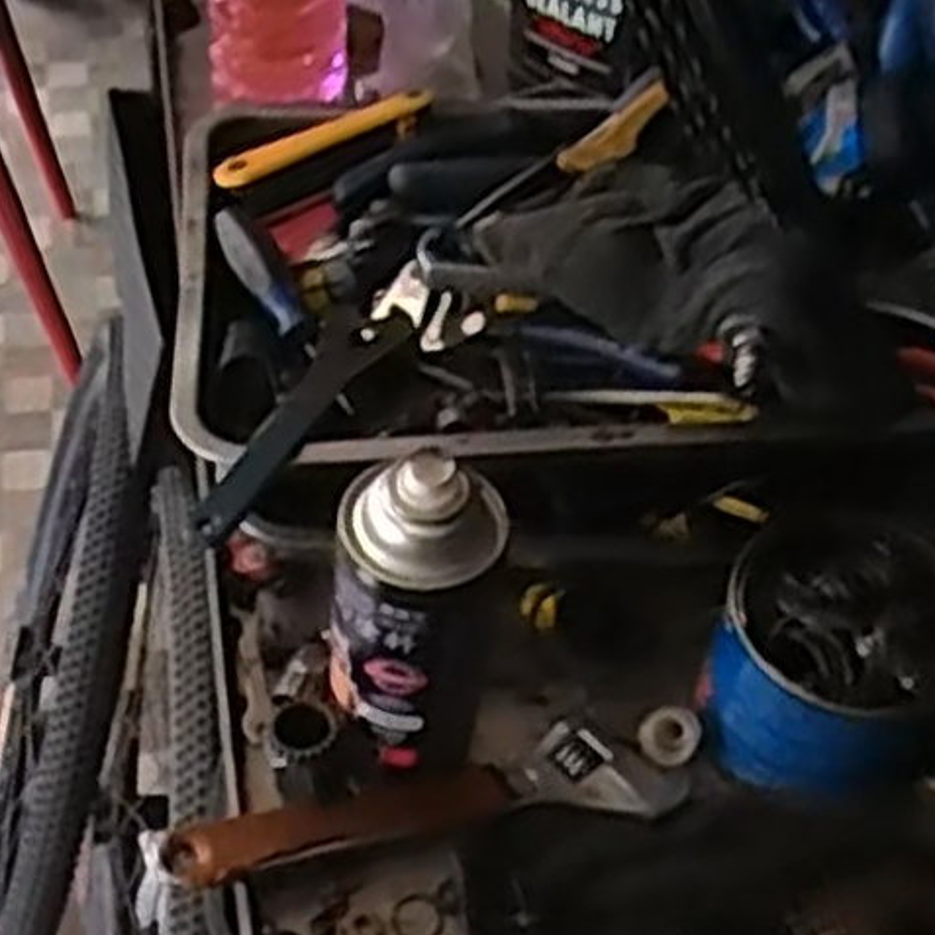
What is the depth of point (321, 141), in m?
0.791
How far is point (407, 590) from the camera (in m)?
0.568
